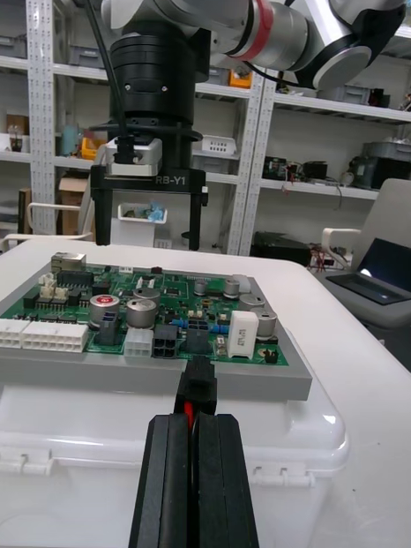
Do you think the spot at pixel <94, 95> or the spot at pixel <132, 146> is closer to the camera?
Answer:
the spot at pixel <132, 146>
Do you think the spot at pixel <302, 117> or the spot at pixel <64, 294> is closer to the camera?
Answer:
the spot at pixel <64, 294>
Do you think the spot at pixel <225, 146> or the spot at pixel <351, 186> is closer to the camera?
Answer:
the spot at pixel <225, 146>
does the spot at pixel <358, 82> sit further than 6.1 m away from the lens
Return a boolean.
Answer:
false
